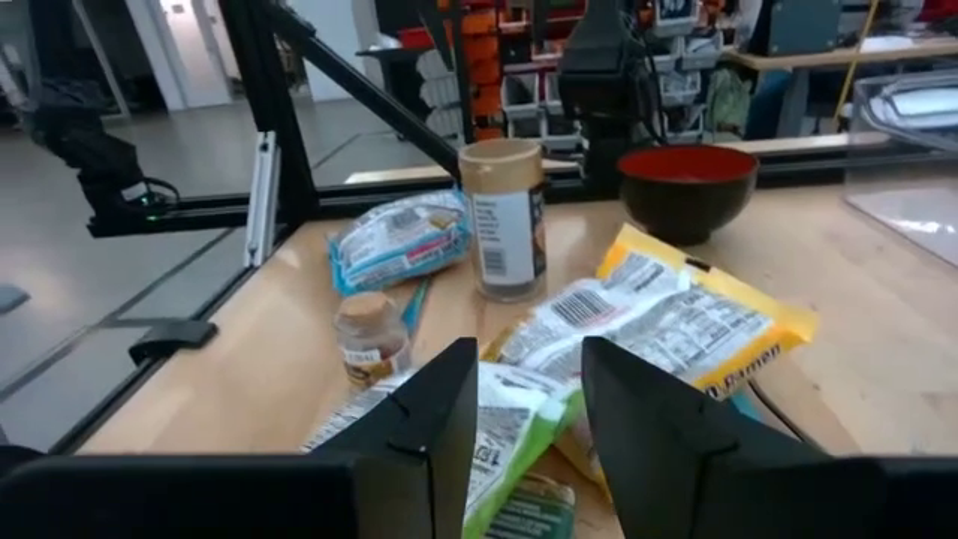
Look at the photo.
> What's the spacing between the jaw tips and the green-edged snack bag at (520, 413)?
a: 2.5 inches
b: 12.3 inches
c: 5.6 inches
a
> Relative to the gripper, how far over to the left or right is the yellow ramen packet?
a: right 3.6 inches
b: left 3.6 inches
a
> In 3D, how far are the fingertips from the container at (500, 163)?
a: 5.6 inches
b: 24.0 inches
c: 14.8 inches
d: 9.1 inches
d
